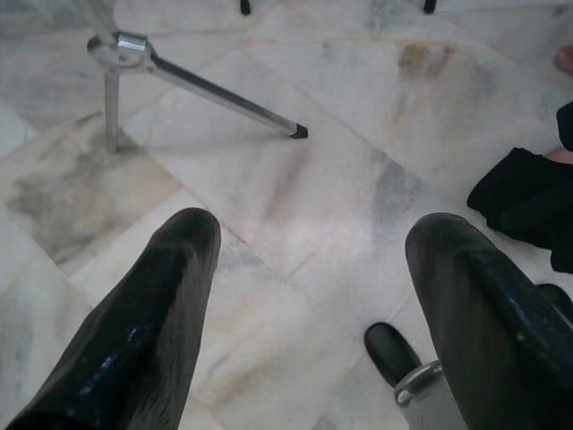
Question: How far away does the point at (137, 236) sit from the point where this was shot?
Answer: 29.0 inches

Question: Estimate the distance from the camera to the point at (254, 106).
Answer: 24.6 inches

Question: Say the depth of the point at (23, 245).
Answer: 30.3 inches

